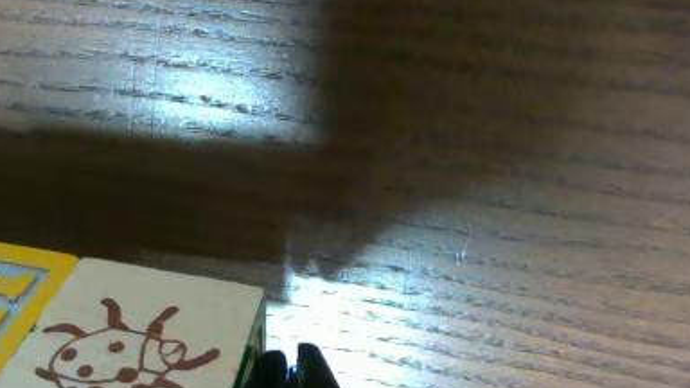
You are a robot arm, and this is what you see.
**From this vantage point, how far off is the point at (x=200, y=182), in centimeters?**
About 10.1 centimeters from the camera.

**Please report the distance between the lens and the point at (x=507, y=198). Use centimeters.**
9.8 centimeters or so.

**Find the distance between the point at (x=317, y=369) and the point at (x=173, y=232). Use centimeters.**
They're about 3.9 centimeters apart.

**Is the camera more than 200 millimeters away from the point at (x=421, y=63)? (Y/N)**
N

